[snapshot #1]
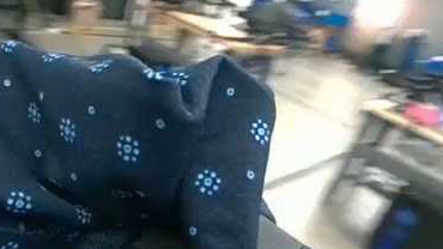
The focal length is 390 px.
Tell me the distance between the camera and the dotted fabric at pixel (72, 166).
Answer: 0.3 feet
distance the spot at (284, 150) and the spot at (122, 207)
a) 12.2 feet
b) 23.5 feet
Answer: a
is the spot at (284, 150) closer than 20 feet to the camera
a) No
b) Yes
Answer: b
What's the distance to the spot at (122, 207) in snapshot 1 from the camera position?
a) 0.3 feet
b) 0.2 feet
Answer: a
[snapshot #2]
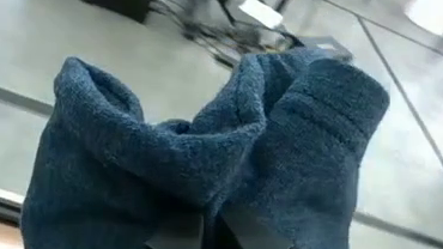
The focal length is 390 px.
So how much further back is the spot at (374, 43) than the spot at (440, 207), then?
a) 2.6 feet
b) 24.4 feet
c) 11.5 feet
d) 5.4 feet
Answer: d
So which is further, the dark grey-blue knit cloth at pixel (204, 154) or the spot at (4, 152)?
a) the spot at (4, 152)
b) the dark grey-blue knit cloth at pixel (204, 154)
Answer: a
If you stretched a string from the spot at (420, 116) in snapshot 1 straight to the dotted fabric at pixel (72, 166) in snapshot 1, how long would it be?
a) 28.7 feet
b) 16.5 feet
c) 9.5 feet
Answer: c
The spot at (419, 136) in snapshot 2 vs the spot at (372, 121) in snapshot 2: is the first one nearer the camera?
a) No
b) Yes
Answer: a
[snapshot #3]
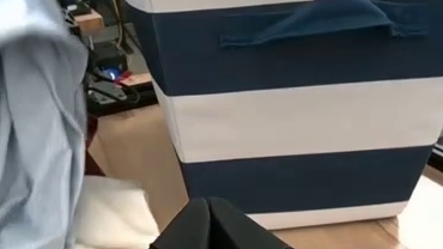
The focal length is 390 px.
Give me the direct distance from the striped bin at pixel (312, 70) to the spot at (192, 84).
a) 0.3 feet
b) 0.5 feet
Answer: a
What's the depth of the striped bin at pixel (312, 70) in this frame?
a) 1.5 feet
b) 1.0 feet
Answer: b
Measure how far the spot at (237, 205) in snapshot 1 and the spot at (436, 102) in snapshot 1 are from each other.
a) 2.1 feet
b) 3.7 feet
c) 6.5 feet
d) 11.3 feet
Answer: d
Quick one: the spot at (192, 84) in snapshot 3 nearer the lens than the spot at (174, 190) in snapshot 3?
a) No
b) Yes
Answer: b
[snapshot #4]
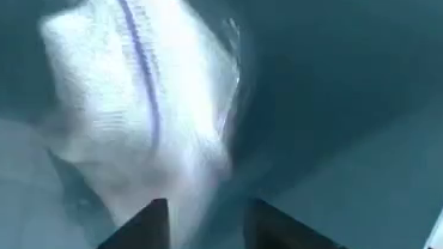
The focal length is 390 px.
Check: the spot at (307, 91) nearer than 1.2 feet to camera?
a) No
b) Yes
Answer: b
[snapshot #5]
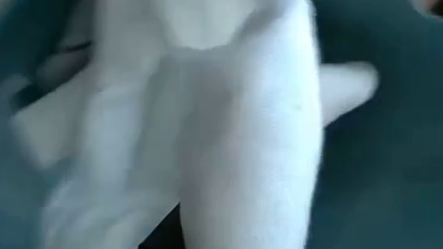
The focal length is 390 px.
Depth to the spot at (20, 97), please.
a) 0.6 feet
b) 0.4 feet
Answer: a
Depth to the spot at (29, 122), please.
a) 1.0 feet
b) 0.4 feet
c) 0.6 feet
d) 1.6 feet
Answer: c
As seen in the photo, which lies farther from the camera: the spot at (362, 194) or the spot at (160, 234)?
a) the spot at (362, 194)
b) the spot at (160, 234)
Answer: a
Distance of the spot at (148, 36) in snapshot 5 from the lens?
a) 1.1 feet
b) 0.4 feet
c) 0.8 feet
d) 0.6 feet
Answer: d
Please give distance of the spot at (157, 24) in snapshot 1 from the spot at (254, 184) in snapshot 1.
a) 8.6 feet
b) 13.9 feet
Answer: b
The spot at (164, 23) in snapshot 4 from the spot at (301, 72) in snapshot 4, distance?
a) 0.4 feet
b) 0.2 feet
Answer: b
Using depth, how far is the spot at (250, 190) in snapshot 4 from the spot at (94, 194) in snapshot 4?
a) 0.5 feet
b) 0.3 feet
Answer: b
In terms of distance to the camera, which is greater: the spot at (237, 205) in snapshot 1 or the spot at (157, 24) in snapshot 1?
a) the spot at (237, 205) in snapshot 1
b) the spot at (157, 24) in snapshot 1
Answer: b
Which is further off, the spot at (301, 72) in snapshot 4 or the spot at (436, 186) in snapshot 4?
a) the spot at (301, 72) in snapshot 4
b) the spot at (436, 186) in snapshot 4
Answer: a
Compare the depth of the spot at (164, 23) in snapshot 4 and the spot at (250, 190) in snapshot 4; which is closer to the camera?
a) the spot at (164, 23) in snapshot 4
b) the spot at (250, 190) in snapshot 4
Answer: a
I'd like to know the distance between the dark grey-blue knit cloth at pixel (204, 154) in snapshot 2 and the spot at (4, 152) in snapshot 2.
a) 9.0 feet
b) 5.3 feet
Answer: b
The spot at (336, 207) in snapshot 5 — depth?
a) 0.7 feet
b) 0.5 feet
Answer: a
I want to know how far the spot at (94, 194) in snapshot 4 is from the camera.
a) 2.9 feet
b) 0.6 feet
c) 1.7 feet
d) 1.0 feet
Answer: b
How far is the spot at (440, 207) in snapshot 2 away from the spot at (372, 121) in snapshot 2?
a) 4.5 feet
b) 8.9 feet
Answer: b
